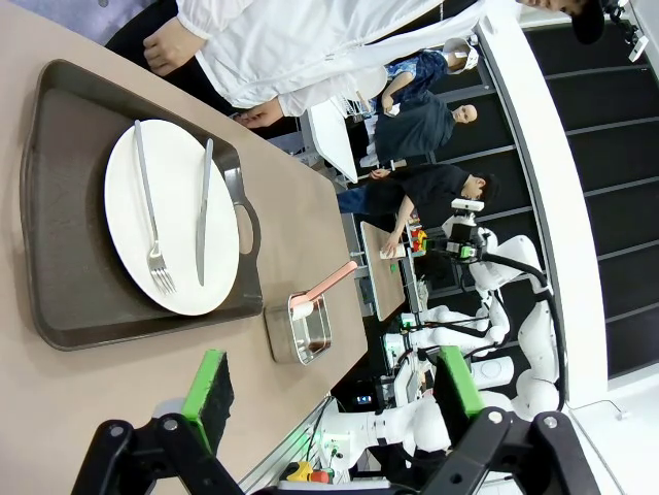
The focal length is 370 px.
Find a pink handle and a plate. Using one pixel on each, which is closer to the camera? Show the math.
Pink handle: pixel (351, 265), depth ≈ 66.3 cm
Plate: pixel (172, 152), depth ≈ 45.8 cm
Comparison: 45.8 < 66.3
Closer: plate
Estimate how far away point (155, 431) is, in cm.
10.0
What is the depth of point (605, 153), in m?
2.776
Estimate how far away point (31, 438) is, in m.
0.206
